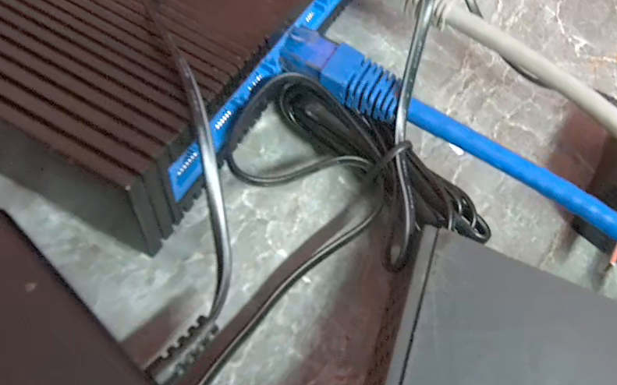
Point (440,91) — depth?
176 millimetres

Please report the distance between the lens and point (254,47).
134 millimetres

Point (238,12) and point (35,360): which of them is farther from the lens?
point (238,12)

